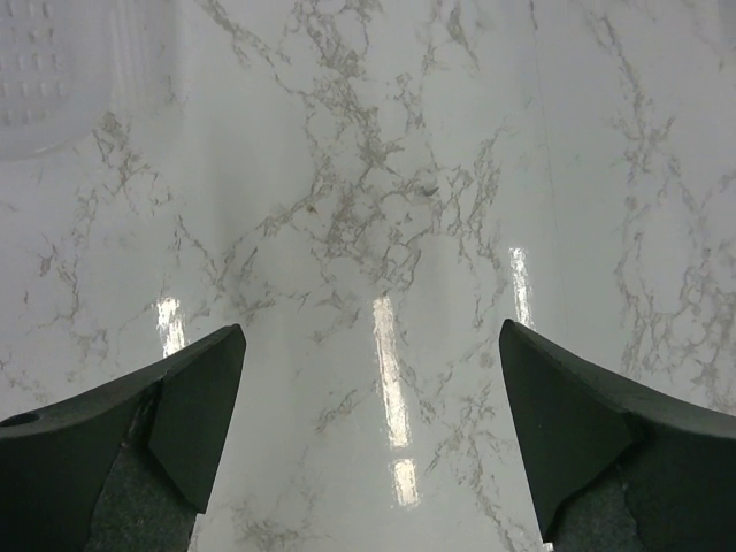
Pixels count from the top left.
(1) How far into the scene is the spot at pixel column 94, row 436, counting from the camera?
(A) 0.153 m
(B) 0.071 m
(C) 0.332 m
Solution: B
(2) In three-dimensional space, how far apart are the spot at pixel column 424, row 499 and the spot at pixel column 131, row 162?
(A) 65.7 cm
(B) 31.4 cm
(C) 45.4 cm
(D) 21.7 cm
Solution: B
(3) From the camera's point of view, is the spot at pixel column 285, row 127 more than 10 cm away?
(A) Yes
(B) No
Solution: A
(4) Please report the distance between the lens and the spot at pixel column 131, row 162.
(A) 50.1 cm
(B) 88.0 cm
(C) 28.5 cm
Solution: C
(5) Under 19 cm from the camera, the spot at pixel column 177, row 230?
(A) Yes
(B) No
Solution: B
